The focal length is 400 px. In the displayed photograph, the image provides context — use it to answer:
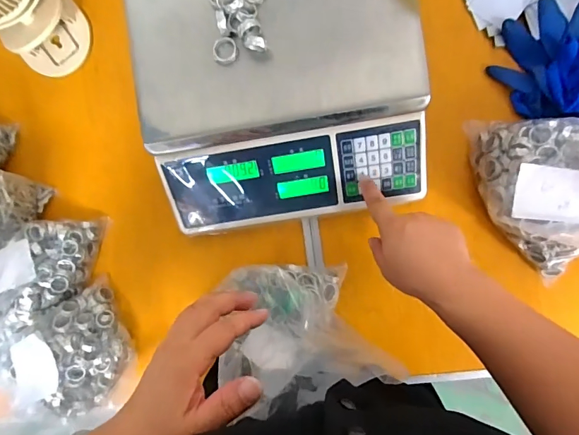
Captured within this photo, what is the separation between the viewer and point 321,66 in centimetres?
38.8

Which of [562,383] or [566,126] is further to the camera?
[566,126]

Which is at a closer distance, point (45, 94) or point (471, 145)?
point (471, 145)

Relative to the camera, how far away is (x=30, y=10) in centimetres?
47.7

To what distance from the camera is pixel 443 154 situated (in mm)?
484

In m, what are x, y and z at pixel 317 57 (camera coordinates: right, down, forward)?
(0.027, -0.156, 0.388)

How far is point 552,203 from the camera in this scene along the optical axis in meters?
0.404

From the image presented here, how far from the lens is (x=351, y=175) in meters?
0.440

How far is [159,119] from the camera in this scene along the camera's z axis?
40.1cm

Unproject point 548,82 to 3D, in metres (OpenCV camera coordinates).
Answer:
(0.289, -0.151, 0.445)

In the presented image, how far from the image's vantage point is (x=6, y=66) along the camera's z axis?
1.775 ft

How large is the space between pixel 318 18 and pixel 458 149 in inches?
8.97

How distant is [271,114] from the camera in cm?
39.6

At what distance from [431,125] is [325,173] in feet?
0.517

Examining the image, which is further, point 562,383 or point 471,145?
point 471,145

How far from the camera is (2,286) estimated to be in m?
0.447

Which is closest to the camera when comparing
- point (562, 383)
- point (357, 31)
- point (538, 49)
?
point (562, 383)

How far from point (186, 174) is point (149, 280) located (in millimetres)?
169

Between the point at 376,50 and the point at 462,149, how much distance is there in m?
0.176

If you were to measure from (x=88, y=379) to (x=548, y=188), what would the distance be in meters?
0.561

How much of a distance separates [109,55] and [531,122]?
1.698ft

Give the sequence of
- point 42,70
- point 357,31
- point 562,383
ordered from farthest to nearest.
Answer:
1. point 42,70
2. point 357,31
3. point 562,383

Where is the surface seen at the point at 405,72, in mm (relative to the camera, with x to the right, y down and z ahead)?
(111, -139, 381)
